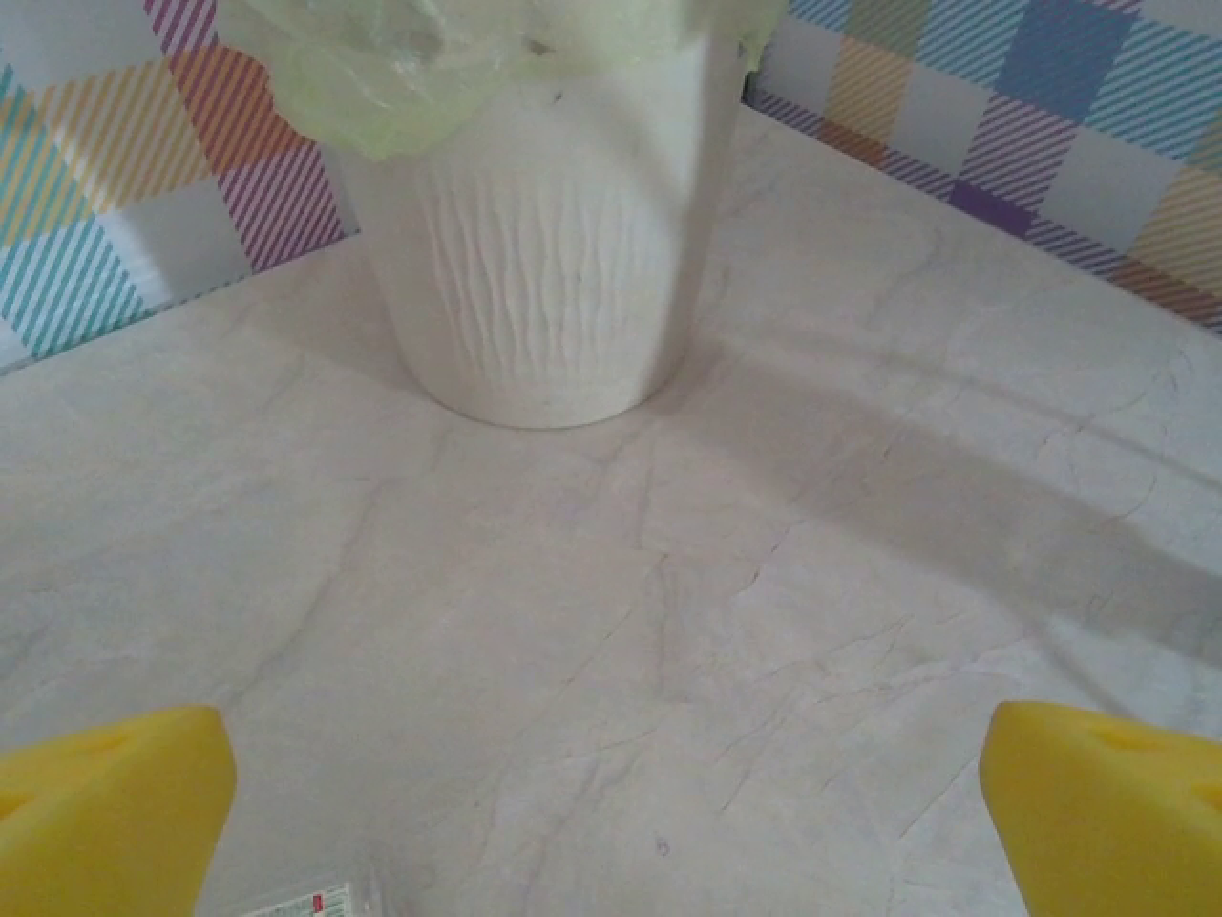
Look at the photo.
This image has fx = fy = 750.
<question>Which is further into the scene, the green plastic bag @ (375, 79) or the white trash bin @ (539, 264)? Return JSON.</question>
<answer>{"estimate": "white trash bin"}</answer>
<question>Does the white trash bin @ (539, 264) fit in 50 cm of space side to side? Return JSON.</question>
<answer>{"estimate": true}</answer>
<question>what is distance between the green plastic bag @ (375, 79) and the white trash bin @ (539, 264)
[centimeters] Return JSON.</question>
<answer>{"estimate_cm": 12}</answer>
